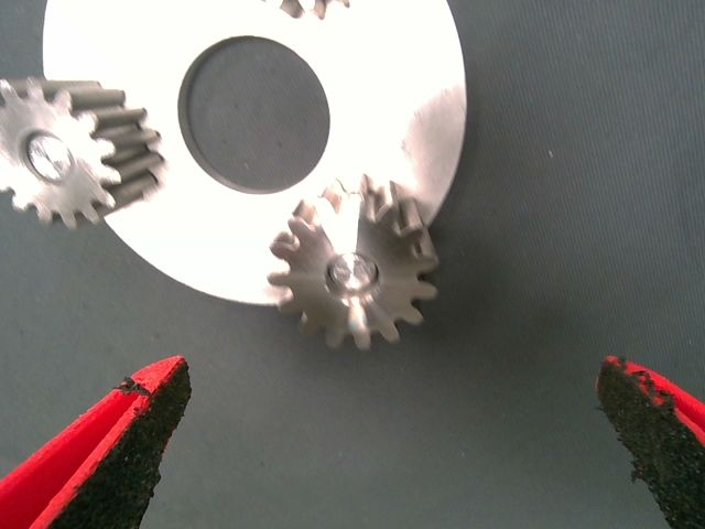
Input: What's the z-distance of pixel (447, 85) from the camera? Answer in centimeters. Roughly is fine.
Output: 13 cm.
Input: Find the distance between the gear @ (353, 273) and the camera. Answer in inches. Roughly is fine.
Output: 5 in.
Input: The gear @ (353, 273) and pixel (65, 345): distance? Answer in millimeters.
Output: 150 mm.
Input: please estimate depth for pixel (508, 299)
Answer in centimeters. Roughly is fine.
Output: 17 cm.
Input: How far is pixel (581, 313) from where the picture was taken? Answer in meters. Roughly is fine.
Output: 0.17 m.
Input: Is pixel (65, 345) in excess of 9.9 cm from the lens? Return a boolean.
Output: True
